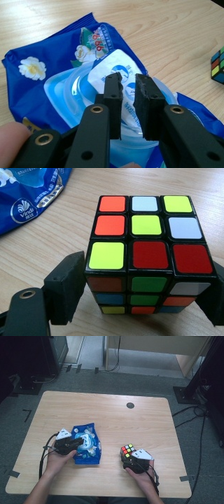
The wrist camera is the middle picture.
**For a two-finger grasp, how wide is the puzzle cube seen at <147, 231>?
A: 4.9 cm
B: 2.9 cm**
A

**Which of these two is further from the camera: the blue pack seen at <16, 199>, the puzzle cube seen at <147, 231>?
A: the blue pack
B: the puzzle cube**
A

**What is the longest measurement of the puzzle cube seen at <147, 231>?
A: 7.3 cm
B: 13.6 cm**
A

